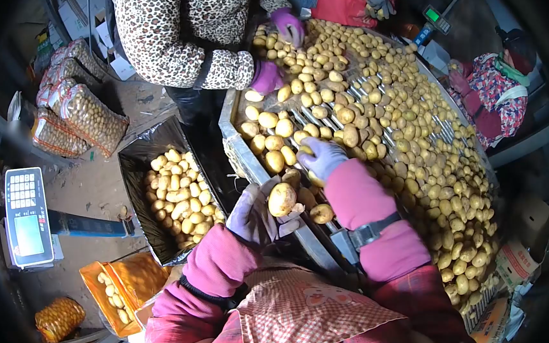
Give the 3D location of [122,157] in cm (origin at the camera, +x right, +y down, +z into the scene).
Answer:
(-50.8, -4.1, 51.4)

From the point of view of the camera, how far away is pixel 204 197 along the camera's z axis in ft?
2.236

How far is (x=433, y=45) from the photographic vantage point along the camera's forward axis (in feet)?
3.130

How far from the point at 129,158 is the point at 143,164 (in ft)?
0.232

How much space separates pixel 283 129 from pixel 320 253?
29.4 cm

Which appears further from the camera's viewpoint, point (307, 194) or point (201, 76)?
point (307, 194)

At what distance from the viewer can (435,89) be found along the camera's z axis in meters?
0.621

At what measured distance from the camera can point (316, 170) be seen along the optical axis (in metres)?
0.375

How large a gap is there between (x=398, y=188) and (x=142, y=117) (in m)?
1.588

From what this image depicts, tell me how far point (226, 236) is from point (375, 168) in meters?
0.405

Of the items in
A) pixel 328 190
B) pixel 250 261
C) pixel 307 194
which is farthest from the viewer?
pixel 307 194

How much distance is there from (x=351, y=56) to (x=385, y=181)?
0.503 metres

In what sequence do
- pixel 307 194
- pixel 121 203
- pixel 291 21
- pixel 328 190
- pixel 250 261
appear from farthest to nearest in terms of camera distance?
pixel 121 203 > pixel 291 21 > pixel 307 194 > pixel 328 190 > pixel 250 261

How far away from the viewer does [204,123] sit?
34.46 inches

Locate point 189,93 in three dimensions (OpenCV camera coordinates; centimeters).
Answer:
(-29.1, -26.2, 59.2)

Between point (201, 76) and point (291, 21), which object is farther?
point (291, 21)

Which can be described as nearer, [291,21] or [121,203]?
[291,21]

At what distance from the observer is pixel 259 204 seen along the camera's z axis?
0.342 meters

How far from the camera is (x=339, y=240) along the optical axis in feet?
1.047

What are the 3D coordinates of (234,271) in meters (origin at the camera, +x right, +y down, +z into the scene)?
(-0.062, 0.155, 0.274)

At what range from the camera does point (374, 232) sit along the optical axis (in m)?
0.278

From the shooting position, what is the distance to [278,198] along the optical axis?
1.099ft

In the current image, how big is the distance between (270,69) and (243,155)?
21.8cm
